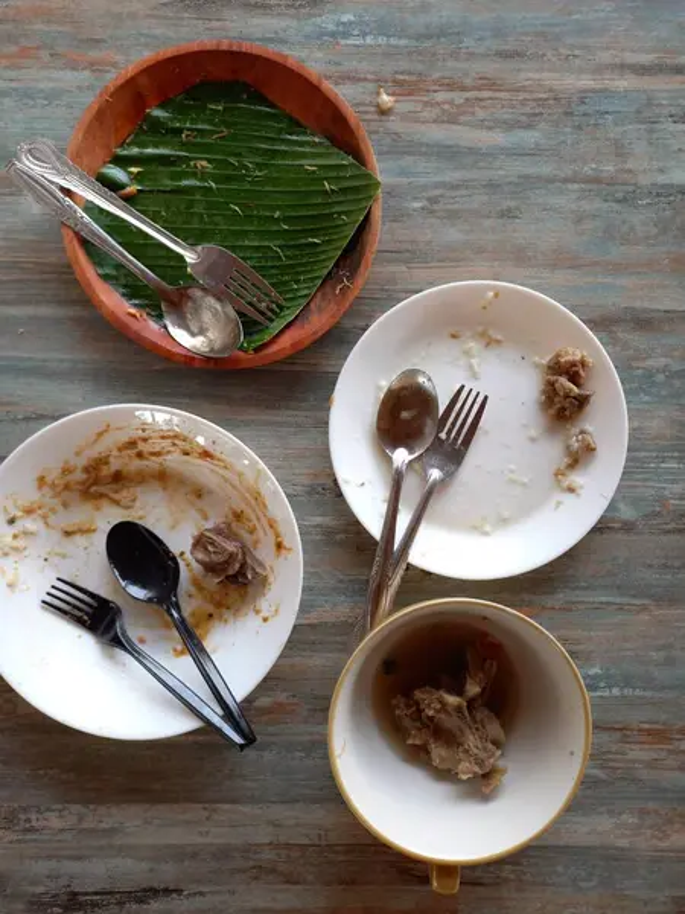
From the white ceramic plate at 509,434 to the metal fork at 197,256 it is twenty-three centimetres.
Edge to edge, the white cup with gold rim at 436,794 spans fifteen centimetres.
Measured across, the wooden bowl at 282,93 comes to twenty-one centimetres.
